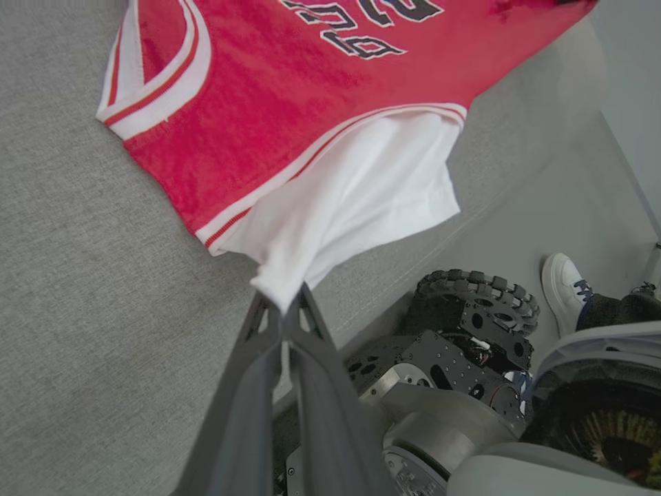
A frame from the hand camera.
Range to the point at (204, 210)? Report lengths in centimetres. Digits only.
Answer:
18.4
For this image, determine the depth of the point at (111, 249). Report lengths in centimetres. Digits only.
Answer:
16.0
Find the distance between the point at (85, 38) and the camera. Report lengths in centimetres. Digits only.
Answer:
17.2
depth from camera for the point at (77, 154)
Report lengths in centimetres. Digits only.
Answer:
15.9
Depth reading at the point at (24, 151)? Report lengths in centimetres. Digits only.
Answer:
14.6
